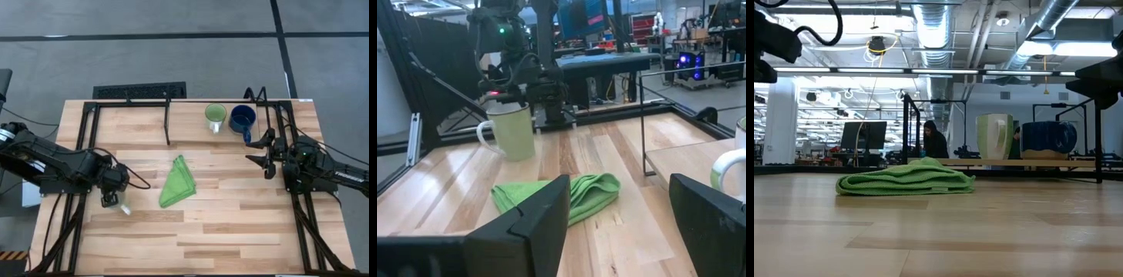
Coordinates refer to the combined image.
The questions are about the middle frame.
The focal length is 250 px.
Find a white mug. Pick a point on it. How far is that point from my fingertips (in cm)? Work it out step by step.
Where the fingertips would meet: pixel (620, 182), depth ≈ 10.9 cm
White mug: pixel (511, 131), depth ≈ 56.8 cm
Forward = object depth - fingertip depth = 56.8 - 10.9 = 45.9 cm
Right of the fingertips ≈ -20.2 cm
Down from the fingertips ≈ -3.8 cm
Total distance = sqrt(forward^2 + right^2 + down^2) = sqrt(45.9^2 + (-20.2)^2 + (-3.8)^2) = 50.3 cm
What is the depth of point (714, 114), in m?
0.664
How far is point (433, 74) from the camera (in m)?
0.657
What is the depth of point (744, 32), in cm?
383.6
